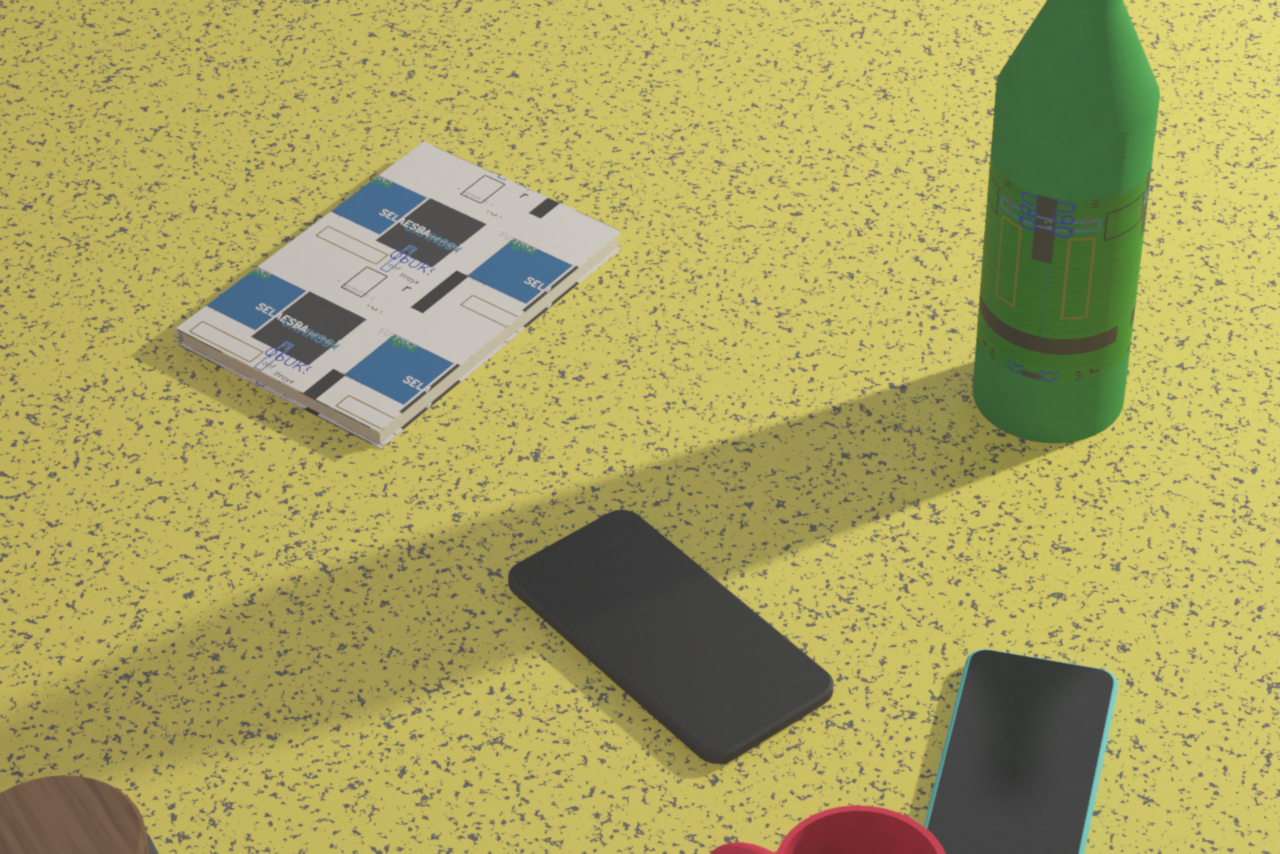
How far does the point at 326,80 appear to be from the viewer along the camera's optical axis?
1869 millimetres

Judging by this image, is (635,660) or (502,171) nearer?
(635,660)

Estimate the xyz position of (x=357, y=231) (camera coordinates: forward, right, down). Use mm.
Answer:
(1746, -149, -103)

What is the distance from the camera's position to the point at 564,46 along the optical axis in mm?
1893

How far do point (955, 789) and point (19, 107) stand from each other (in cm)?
71.5

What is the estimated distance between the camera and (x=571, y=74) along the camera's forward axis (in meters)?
1.872

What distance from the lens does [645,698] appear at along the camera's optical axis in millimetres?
1493

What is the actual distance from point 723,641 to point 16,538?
0.347m

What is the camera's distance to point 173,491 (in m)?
1.611

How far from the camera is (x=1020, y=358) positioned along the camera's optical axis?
1.604 meters

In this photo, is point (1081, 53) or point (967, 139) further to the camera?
point (967, 139)

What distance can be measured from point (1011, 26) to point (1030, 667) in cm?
52.6

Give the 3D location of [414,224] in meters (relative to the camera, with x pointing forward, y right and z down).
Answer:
(1.750, -0.119, -0.107)

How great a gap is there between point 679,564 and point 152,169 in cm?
43.1

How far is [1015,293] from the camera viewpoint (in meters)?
1.582

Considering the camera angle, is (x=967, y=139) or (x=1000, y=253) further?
(x=967, y=139)

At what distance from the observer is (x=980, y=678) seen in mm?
1500
